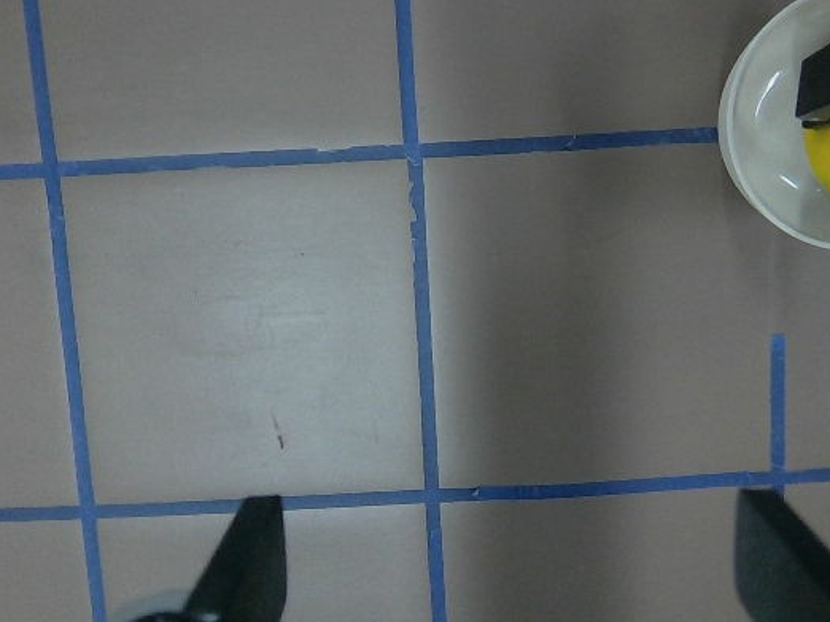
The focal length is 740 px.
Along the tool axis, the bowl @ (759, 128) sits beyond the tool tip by 0.334 m.
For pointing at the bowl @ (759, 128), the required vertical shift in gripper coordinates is up.
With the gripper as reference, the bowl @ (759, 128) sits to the right.
